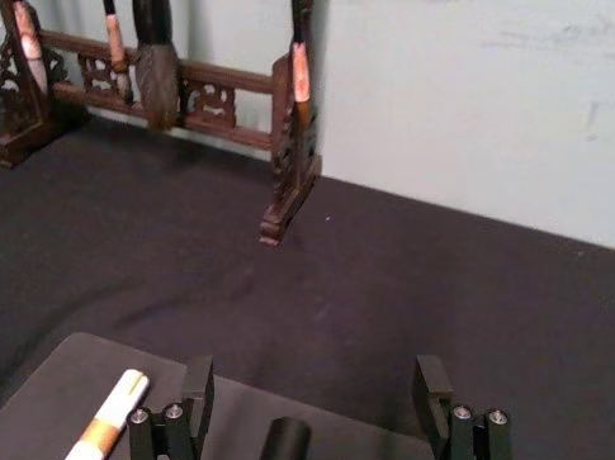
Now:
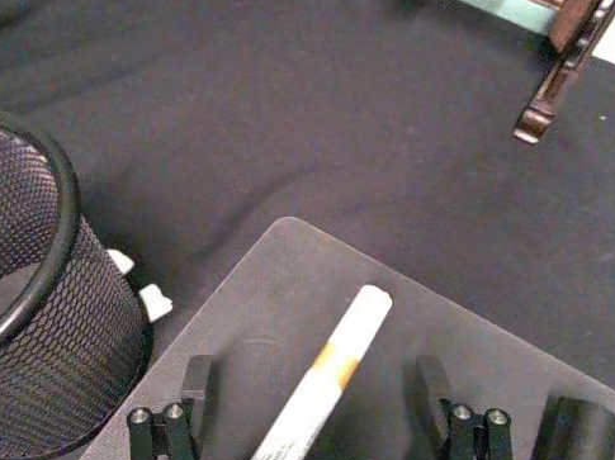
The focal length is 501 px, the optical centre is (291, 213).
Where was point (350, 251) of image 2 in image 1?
[126, 350]
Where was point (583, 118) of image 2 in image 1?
[313, 221]
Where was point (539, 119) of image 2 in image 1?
[270, 227]
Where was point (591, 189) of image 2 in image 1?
[315, 270]
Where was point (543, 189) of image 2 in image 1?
[280, 276]
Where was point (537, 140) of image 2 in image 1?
[277, 242]
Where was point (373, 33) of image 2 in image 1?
[157, 184]
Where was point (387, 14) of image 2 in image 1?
[169, 168]
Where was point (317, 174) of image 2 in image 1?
[104, 296]
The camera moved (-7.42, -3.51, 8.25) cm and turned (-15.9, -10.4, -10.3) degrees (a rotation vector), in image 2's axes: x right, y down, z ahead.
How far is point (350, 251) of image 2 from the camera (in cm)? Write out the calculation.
Match in image 1: (126, 350)
Lens distortion: small
With the camera's turn undone = (126, 350) rotated by (15.9, 10.4, 10.3) degrees = (217, 184)
Shift in x = 217 - 350 = -133 px
Pixels from centre = 217 - 291 = -74 px
Depth = (focal length · move right - pixels from centre · move ahead) / shift = (501 · (-7.42) - (-74) · 8.25) / (-133) = (-3717.42 - (-610.5)) / (-133) = -3106.92 / (-133) = 23.4 cm
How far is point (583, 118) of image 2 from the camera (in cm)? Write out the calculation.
Match in image 1: (313, 221)
Lens distortion: small
With the camera's turn undone = (313, 221) rotated by (15.9, 10.4, 10.3) degrees = (419, 90)
Shift in x = 419 - 583 = -164 px
Pixels from centre = 419 - 291 = 128 px
Depth = (focal length · move right - pixels from centre · move ahead) / shift = (501 · (-7.42) - 128 · 8.25) / (-164) = (-3717.42 - 1056) / (-164) = -4773.42 / (-164) = 29.1 cm
